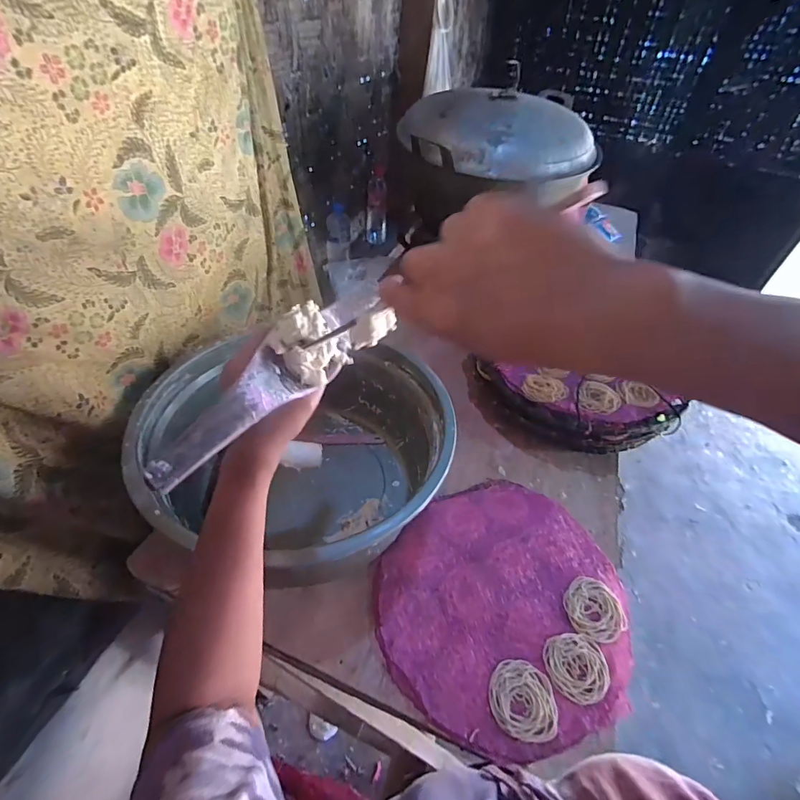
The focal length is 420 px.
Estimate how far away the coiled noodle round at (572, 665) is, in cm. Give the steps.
Edge pixels: (576, 633), (576, 704)
Real size ≈ 8.8 cm
Size in the image = 704 − 633 = 71 px
Distance = focal length × real size ÷ size in the image = 420 × 8.8 ÷ 71 = 52.1 cm
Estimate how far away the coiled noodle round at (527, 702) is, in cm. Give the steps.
Edge pixels: (523, 660), (523, 742)
Real size ≈ 9.6 cm
Size in the image = 742 − 660 = 82 px
Distance = focal length × real size ÷ size in the image = 420 × 9.6 ÷ 82 = 49.2 cm
